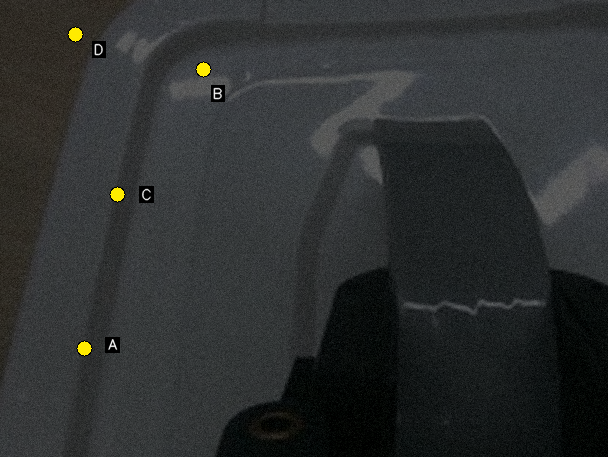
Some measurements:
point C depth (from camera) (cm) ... 14.7
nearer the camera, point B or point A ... point A
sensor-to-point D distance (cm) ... 38.9
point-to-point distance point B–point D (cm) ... 24.8
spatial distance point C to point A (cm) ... 3.4
